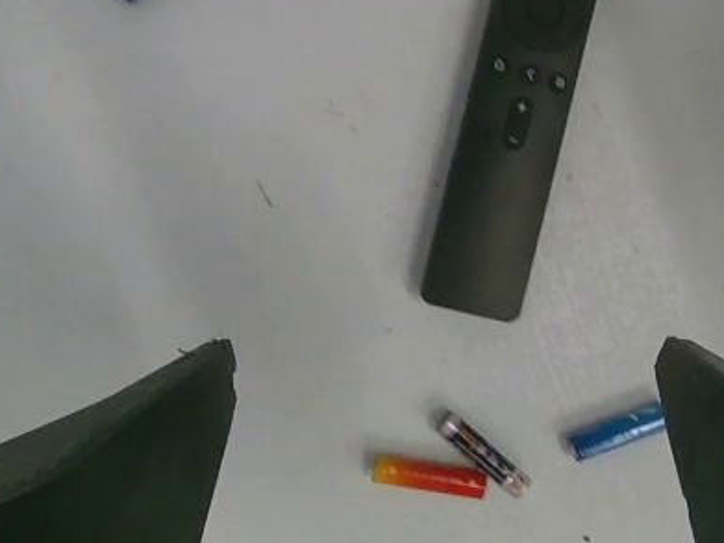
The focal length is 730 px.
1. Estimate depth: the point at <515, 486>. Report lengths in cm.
27.3 cm
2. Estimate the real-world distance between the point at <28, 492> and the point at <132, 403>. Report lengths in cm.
3.1 cm
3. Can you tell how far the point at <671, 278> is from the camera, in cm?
27.8 cm
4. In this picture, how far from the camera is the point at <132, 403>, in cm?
11.4 cm
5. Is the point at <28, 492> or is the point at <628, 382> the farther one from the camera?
the point at <628, 382>
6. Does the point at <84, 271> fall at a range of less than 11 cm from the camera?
no
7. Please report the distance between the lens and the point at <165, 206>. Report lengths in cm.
26.3 cm
